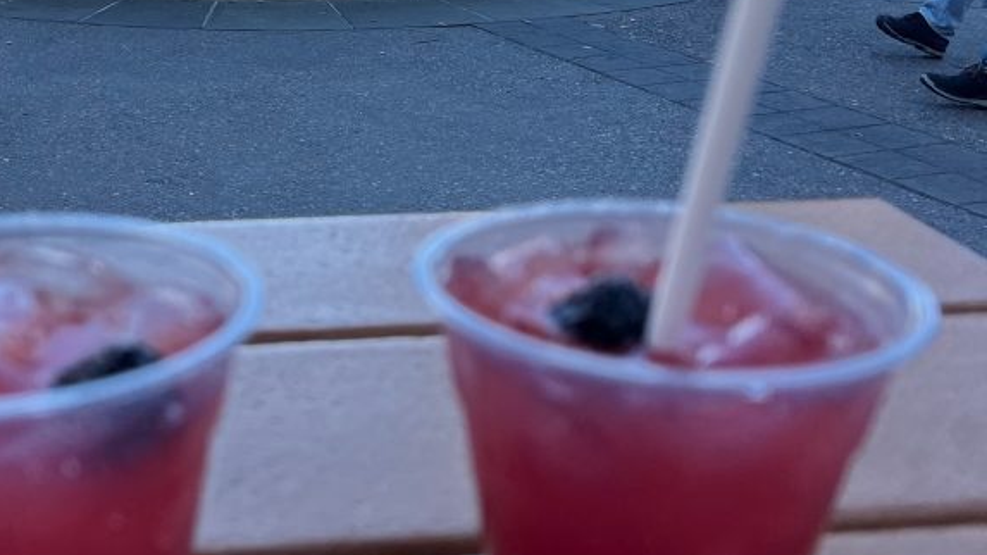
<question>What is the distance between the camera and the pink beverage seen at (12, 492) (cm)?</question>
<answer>about 34.2 cm</answer>
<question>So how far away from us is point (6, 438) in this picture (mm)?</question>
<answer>about 337 mm</answer>
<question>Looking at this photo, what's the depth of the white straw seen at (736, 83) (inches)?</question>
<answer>about 12.8 in</answer>
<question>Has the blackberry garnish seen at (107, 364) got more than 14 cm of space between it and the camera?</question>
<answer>yes</answer>
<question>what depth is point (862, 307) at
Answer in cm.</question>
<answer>about 36.6 cm</answer>
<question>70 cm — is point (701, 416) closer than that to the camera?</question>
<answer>yes</answer>
